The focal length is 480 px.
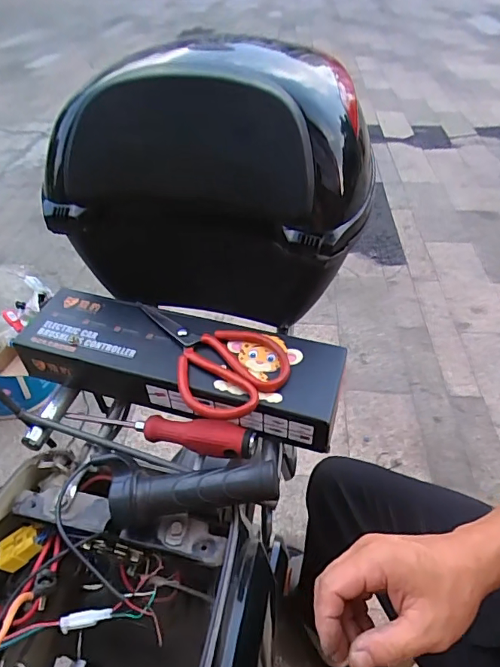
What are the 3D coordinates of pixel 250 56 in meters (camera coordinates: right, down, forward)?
(0.000, -0.341, 0.588)

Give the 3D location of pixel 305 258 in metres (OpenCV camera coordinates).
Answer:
(0.053, -0.072, 0.459)

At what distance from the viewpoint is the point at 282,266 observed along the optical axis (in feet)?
1.597

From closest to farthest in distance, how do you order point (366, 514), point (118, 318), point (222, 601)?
point (222, 601)
point (118, 318)
point (366, 514)

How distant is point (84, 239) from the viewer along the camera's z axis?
0.520 m

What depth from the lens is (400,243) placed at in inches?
76.37

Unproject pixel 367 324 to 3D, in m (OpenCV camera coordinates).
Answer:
(0.392, -0.031, 1.591)

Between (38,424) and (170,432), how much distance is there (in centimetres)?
14.2

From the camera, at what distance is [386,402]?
4.400 ft

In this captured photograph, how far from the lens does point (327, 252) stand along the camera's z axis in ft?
1.511

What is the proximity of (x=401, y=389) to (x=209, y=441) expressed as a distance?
3.399ft

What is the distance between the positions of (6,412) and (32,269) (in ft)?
2.332

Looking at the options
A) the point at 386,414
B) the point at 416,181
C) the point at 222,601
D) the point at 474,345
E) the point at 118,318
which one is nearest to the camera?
the point at 222,601

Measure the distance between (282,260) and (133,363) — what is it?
0.181m

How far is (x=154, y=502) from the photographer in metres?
0.404

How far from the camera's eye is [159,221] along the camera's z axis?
0.495m

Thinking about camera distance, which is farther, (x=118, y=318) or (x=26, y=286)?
(x=26, y=286)

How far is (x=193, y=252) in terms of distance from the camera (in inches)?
20.29

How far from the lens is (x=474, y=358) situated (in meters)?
1.463

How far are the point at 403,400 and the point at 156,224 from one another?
104.3 centimetres

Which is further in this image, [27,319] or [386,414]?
[386,414]

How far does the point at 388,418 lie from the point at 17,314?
1.020m
